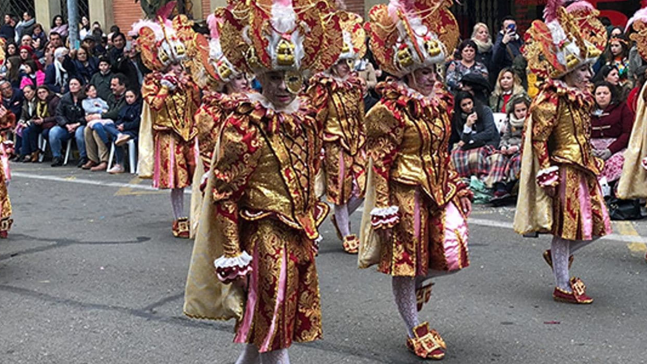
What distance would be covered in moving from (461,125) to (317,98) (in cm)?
369

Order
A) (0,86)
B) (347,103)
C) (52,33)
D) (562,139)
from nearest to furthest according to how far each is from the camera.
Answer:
(562,139) < (347,103) < (0,86) < (52,33)

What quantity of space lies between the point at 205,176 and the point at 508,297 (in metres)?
3.28

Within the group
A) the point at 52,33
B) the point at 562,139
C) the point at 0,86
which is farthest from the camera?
the point at 52,33

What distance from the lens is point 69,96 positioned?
1733 centimetres

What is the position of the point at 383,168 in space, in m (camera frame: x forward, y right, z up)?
(6.25, 0.34, 0.08)

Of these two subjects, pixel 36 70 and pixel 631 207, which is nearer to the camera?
pixel 631 207

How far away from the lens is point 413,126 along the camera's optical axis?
6186 mm

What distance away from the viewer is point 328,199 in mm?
9632

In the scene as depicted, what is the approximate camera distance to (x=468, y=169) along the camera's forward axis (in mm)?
12330

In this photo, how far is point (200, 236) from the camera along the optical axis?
17.1 ft

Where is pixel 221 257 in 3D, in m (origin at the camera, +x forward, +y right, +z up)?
(5.03, -0.46, -0.34)

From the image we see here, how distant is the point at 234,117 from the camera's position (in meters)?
5.01

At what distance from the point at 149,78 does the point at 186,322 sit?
3.76m

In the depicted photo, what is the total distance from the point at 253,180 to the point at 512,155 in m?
7.29

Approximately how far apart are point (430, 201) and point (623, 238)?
4205 mm

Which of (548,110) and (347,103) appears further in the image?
(347,103)

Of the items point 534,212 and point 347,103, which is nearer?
point 534,212

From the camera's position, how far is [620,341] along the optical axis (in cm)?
662

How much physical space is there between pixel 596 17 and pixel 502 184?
4.53 meters

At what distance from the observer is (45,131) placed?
1752 cm

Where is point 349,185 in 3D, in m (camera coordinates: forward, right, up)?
(9.62, 0.22, -0.03)

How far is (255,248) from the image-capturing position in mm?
5092
